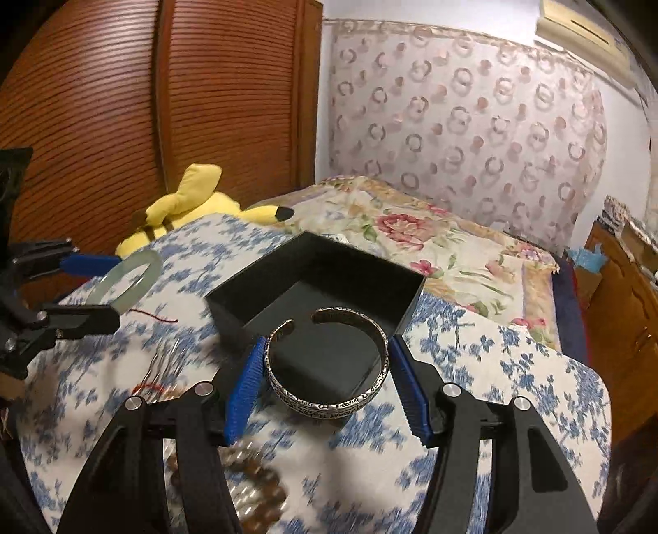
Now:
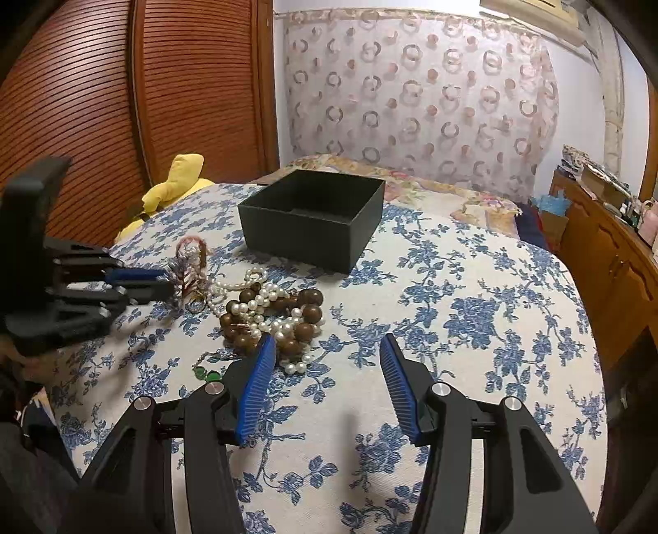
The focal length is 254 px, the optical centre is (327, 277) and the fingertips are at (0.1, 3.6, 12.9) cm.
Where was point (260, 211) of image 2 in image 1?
[229, 322]
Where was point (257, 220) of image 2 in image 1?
[227, 328]
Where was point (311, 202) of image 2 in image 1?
[326, 275]
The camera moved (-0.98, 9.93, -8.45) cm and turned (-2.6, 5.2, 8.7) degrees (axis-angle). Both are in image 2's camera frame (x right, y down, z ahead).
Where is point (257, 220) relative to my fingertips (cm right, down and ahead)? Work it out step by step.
In image 1: (227, 328)
Lens distortion: small
Corrected for the turn = (227, 328) rotated by (2.6, -5.2, -8.7) degrees = (209, 335)
Shift in y = 335 - 220 = 115 px
Pixels from centre = 335 - 277 = 58 px
Depth = (focal length * move down - pixels from centre * move ahead) / shift = (254 * 9.93 - 58 * (-8.45)) / 115 = (2522.22 - (-490.1)) / 115 = 3012.32 / 115 = 26.2 cm
Right of the camera ≈ -7.6 cm
Down from the camera ≈ -6.1 cm
Offset = (right, down, depth) - fingertips = (-7.6, -6.1, 26.2) - (0.1, 3.6, 12.9) = (-7.7, -9.7, 13.3) cm
Between the fingers? no
